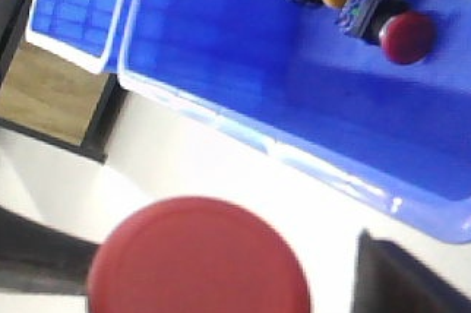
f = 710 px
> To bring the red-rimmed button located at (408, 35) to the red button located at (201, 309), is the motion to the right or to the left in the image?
Left.
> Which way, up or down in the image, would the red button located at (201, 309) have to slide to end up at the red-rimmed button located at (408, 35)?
Up.
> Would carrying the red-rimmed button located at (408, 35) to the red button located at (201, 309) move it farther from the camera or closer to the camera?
Closer.
